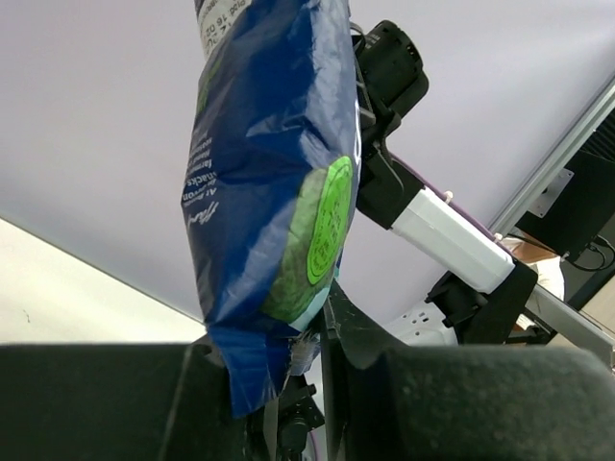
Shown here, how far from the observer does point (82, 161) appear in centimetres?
68.8

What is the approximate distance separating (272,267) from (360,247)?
705mm

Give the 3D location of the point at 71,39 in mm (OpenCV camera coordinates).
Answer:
(-402, -330, 628)

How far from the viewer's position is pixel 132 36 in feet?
2.073

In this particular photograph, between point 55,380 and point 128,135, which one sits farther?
point 128,135

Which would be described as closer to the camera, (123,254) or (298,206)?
(298,206)

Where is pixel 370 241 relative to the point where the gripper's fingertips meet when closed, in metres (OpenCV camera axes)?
(0.127, -0.004, 0.618)

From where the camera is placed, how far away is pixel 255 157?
2.99 inches

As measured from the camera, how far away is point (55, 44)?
629 millimetres

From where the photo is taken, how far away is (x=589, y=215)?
79.3 cm

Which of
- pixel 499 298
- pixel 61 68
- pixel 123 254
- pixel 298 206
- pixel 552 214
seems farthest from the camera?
pixel 552 214

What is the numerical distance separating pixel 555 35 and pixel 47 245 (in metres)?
0.956

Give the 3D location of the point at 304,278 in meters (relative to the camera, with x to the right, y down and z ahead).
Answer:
(-0.001, 0.009, 0.081)

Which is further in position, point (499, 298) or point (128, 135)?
point (128, 135)

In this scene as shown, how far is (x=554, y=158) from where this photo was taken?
709 millimetres

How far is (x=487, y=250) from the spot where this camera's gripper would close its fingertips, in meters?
0.325

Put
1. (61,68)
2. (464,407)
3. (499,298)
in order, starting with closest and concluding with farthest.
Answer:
(464,407) → (499,298) → (61,68)

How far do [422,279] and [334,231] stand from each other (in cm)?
76.5

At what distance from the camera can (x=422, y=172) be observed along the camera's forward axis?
2.317 ft

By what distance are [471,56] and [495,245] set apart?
0.399 meters

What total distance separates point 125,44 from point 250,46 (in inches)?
27.02

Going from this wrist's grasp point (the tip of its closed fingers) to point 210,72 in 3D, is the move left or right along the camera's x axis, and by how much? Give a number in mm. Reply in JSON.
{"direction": "left", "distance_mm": 23}

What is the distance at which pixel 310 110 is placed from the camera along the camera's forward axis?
78 mm

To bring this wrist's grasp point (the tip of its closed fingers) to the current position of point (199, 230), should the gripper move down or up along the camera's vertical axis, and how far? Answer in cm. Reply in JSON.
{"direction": "up", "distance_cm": 2.0}

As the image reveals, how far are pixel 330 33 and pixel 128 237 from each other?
2.436 feet

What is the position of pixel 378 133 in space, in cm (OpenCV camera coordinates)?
(5.9, -8.6, 32.2)

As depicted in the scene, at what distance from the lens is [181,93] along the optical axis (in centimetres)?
66.2
